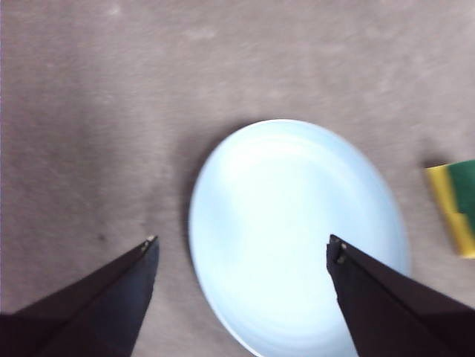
Q: The sponge @ (453, 181): nearer than 52cm to the end effector's fingertips?
A. Yes
B. No
A: A
Q: If I wanted my jaws lined up with the plate @ (284, 184), how far would I slide sideways?
A. 3.9cm to the left
B. 3.9cm to the right
A: B
Q: How far does the hand need to go straight ahead to be even with the plate @ (284, 184)?
A. 32.4cm
B. 5.4cm
C. 9.9cm
D. 17.9cm
A: D
